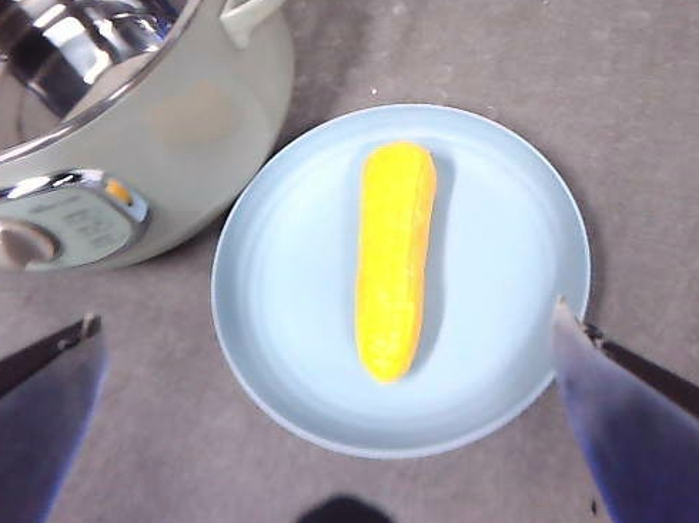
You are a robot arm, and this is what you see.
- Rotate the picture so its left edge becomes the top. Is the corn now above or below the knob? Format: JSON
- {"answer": "below"}
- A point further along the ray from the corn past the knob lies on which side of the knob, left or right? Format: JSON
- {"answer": "left"}
